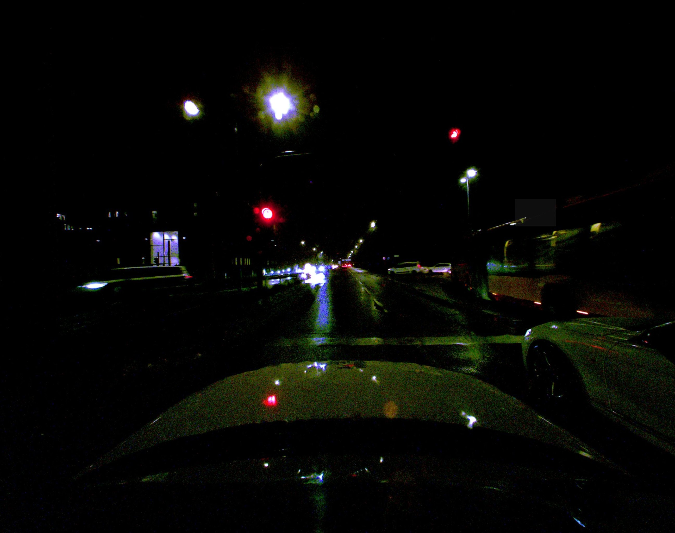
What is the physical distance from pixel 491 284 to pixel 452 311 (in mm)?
2188

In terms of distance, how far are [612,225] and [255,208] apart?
9.14 meters

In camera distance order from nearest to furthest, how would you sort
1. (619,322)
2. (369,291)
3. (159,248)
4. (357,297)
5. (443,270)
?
(619,322)
(357,297)
(369,291)
(159,248)
(443,270)

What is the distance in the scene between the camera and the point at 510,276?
7912mm

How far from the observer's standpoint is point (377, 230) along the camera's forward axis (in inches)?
2306

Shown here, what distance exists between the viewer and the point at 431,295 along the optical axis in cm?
1245

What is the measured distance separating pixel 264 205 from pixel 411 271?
91.1ft

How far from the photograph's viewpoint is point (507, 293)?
813 cm

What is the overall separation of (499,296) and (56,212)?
10.4 metres

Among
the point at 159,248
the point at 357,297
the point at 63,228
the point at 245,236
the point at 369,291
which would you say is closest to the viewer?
the point at 63,228

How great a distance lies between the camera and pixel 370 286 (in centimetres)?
1732

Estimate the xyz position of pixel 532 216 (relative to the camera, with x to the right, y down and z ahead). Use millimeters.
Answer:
(5174, -1303, 6878)

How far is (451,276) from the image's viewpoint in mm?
19843

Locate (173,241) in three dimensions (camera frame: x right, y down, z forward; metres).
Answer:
(-19.20, -2.59, 28.71)

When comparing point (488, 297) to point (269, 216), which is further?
point (488, 297)

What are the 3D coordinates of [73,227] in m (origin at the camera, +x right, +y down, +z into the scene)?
(-3.25, -0.45, 3.06)

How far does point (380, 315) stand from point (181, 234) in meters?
45.5

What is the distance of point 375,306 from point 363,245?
6069 cm

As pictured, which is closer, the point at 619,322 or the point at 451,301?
the point at 619,322

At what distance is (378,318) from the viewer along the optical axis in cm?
734

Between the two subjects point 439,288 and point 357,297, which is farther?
point 439,288

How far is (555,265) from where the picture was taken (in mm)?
6130

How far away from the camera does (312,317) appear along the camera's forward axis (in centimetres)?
759
